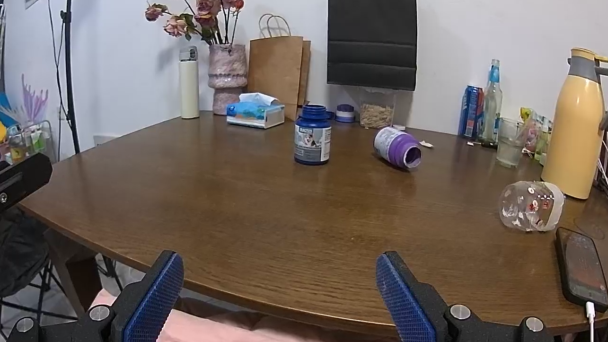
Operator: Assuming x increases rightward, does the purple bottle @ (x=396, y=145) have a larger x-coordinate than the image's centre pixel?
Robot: yes
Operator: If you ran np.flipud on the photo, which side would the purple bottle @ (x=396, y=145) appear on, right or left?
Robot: right
